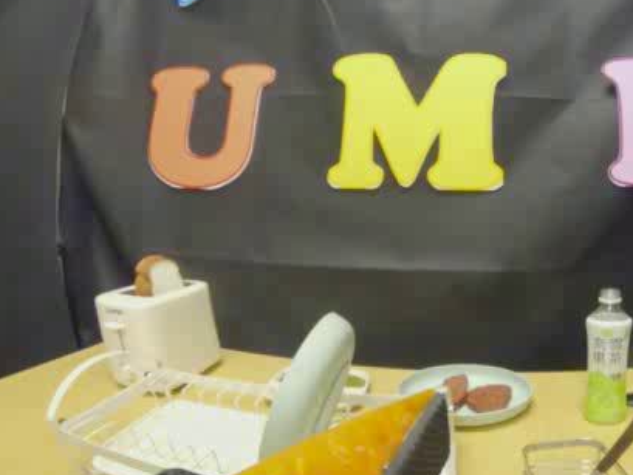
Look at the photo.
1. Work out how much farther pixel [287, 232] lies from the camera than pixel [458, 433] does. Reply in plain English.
Relative to pixel [458, 433], pixel [287, 232] is further back by 46.1 cm.
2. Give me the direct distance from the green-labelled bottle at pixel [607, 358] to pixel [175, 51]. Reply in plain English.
The 3D distance between the green-labelled bottle at pixel [607, 358] and pixel [175, 51] comes to 114.3 cm.
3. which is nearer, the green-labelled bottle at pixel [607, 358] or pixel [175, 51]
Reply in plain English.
Depth-wise, of the green-labelled bottle at pixel [607, 358] and pixel [175, 51], the nearer is the green-labelled bottle at pixel [607, 358].
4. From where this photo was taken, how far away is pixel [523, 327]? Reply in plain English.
From the viewpoint of this photo, pixel [523, 327] is 90.1 cm away.
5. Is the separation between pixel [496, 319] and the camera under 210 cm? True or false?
true
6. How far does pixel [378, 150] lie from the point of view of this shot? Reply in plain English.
The estimated depth of pixel [378, 150] from the camera is 98.4 cm.
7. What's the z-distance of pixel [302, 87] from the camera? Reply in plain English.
From the lens, pixel [302, 87] is about 102.5 cm away.
